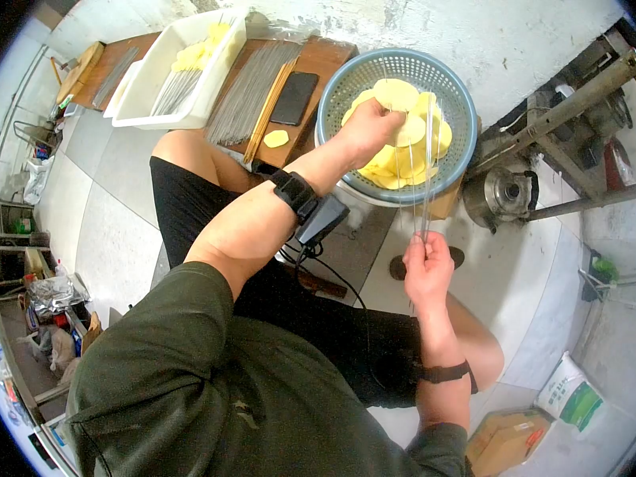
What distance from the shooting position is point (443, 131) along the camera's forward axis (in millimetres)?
463

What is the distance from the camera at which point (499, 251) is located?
736 mm

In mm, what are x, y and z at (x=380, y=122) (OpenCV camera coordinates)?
(80, -151, 285)

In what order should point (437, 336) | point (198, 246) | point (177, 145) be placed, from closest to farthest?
1. point (198, 246)
2. point (437, 336)
3. point (177, 145)

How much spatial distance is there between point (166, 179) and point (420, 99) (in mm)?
547

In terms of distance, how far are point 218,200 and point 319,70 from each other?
0.422 metres

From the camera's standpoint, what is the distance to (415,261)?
0.326 m

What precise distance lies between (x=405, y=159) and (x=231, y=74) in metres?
0.531

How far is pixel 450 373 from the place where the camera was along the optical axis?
29.1 centimetres

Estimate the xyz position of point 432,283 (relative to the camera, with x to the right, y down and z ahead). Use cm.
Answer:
(15.6, 6.2, 30.4)

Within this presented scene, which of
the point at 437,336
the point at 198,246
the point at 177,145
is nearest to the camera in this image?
the point at 198,246

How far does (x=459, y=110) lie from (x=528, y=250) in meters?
0.717

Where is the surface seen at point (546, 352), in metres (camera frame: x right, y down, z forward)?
(1.103, 0.562, 0.683)

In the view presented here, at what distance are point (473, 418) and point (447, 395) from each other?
3.016ft

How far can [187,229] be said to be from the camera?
370 mm

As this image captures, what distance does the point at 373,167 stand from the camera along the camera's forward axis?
53.1 cm

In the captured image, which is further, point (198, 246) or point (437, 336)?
point (437, 336)

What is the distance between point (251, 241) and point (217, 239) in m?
0.039

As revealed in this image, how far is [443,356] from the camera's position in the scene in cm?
30.2

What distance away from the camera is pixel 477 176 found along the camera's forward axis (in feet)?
2.068

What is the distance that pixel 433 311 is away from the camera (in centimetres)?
31.4
